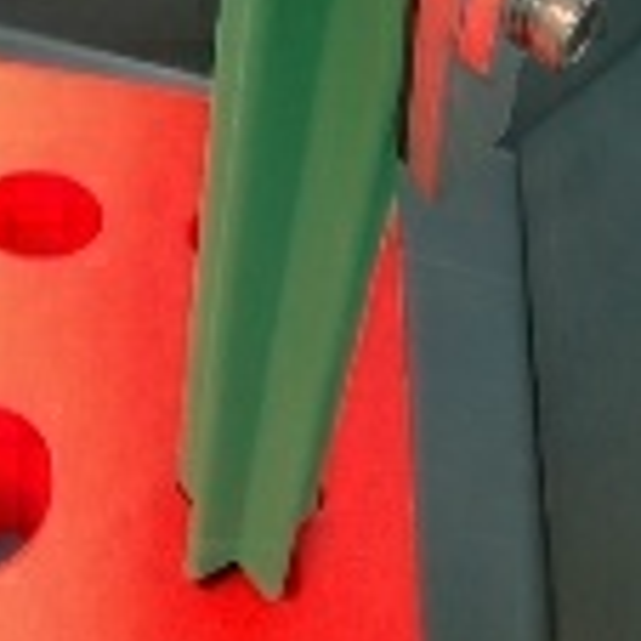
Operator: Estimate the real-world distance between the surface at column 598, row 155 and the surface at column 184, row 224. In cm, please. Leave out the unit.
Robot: 17.1
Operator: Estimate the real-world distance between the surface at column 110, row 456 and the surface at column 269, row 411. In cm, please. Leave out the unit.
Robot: 6.3
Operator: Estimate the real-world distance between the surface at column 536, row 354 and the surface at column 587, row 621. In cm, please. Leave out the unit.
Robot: 8.2
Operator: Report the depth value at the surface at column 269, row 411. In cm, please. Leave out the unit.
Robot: 18.0
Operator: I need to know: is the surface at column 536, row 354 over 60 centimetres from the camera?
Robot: no
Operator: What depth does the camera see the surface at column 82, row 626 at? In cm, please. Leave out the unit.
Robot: 20.4
